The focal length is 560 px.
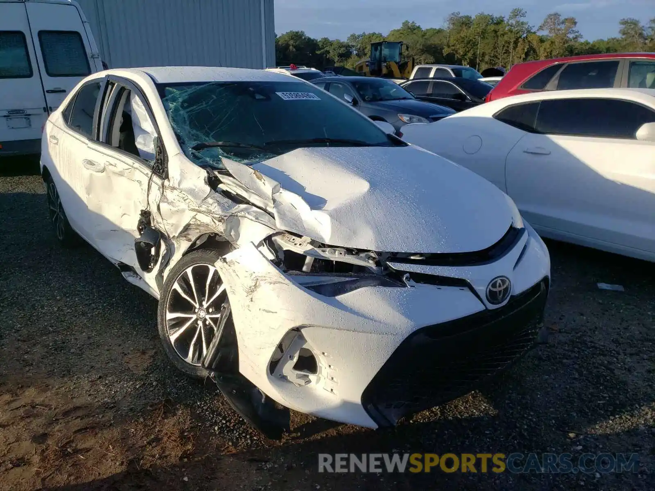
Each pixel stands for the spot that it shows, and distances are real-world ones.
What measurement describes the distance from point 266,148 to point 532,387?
2031mm

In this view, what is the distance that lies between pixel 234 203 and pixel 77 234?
2.91 m

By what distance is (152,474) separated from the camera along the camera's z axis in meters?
2.39

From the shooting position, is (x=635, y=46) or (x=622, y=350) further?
(x=635, y=46)

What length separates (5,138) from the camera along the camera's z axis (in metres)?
8.17

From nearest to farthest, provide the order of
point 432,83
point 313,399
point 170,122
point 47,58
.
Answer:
point 313,399
point 170,122
point 47,58
point 432,83

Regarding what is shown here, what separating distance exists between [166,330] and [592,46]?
53.4 m

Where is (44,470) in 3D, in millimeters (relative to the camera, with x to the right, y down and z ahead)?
(-1199, 954, 2391)

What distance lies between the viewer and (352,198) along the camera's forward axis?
271 cm

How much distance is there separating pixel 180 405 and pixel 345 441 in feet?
2.81

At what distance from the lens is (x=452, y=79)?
13.1 meters

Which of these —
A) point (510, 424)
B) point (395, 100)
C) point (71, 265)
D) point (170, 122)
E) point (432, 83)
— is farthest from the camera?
point (432, 83)

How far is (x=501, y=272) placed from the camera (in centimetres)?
251

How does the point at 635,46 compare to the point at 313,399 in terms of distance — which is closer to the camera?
the point at 313,399

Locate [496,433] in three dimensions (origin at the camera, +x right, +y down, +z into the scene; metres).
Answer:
(0.81, 0.91, 2.71)

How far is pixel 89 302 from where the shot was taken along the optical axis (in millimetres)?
4035

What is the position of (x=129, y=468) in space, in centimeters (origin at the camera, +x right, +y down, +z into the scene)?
(-85, 96, 242)

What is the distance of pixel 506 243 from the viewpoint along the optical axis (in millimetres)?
2764

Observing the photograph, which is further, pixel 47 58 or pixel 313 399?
pixel 47 58

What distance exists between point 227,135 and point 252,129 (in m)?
0.18

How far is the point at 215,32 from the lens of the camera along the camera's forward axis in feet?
49.9

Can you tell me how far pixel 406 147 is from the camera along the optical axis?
12.3 ft

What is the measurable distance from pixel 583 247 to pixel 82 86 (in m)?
4.62
